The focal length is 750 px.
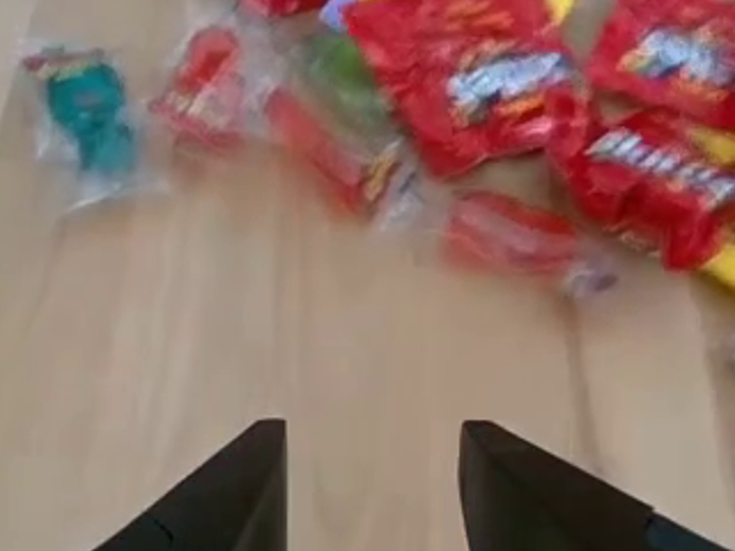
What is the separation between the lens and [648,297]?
25.1cm

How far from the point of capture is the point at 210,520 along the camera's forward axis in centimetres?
7.1

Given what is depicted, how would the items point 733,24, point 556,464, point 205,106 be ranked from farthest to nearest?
point 733,24
point 205,106
point 556,464

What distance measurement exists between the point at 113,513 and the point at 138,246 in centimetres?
8.0

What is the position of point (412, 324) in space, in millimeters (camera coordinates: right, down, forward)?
(13, 15, 230)

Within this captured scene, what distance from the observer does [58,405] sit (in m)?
0.198

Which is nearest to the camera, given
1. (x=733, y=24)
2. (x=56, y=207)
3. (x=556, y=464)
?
(x=556, y=464)

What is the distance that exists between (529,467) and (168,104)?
0.195 m

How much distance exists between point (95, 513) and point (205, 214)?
96 millimetres

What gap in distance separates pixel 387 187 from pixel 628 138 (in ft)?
0.273

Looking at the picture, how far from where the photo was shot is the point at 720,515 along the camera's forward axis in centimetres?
21.8

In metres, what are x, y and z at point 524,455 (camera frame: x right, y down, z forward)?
(0.019, 0.022, 0.092)

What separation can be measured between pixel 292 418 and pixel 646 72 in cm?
18.6

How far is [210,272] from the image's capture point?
226mm

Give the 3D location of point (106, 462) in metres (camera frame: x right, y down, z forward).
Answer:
(-0.071, 0.050, 0.194)

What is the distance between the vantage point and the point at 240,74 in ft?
0.844

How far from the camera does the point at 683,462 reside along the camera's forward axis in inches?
8.83

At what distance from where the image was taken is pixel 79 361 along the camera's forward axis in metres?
0.205

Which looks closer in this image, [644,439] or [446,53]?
[644,439]

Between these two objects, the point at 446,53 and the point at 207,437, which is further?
the point at 446,53

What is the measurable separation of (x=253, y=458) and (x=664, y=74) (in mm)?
252

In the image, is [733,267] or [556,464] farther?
[733,267]

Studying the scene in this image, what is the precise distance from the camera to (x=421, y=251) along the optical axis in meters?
0.242
